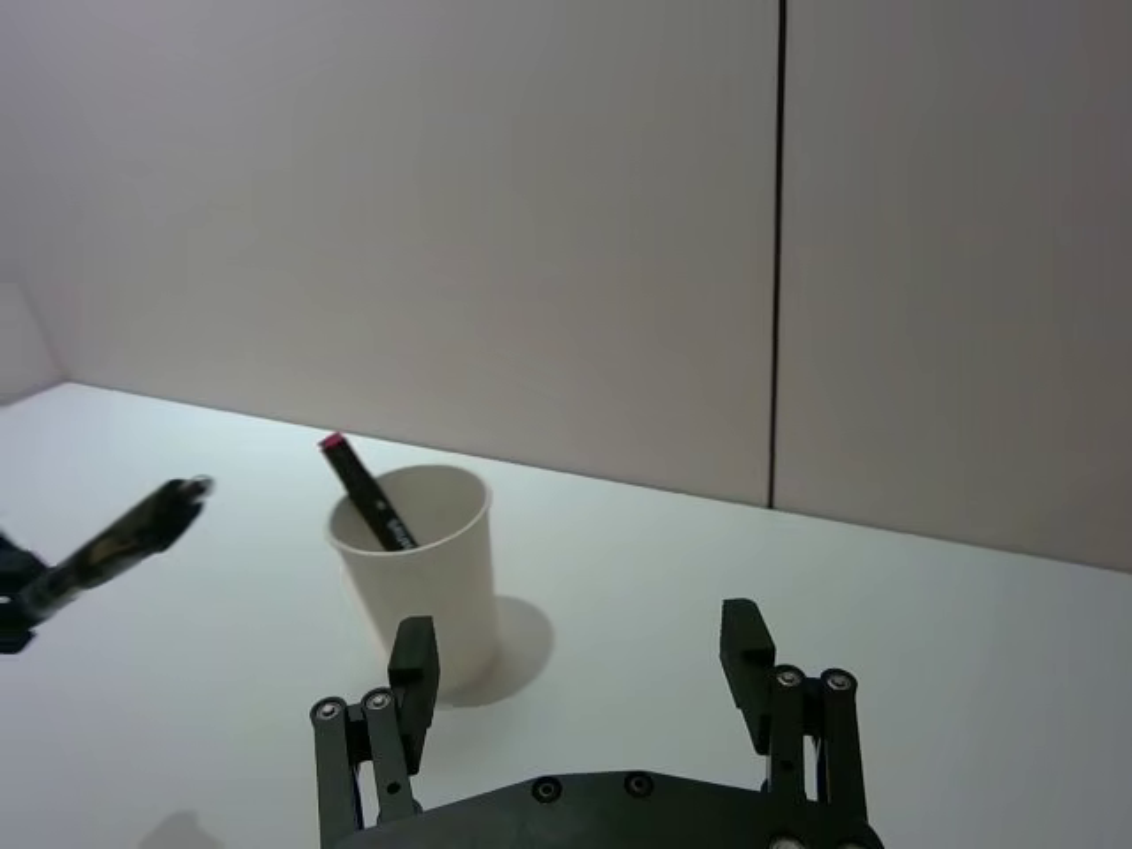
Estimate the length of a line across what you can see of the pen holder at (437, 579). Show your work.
Actual size ~ 12.7 cm
Opposite edges: (388, 473), (486, 667)
Apparent size = sqrt((486 - 388)**2 + (667 - 473)**2) = 217 px
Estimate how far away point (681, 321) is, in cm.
49.2
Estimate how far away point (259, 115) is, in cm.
58.1
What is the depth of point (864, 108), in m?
0.378
